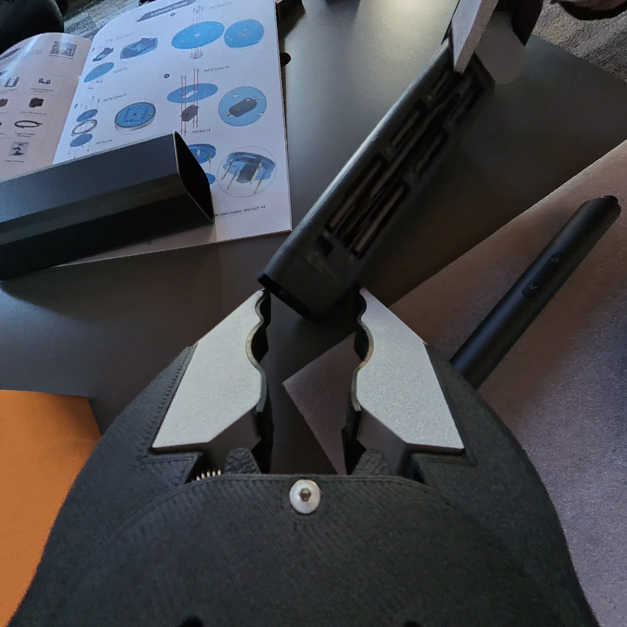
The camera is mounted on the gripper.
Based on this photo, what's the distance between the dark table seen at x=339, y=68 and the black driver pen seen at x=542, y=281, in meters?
0.232 m.
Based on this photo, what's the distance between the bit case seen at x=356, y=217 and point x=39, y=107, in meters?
0.337 m.
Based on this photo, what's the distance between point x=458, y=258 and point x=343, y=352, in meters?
0.087 m.
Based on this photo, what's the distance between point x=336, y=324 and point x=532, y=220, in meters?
0.129 m.
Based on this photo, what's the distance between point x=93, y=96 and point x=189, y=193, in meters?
0.192 m.
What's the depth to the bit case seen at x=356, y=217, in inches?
5.1 in.
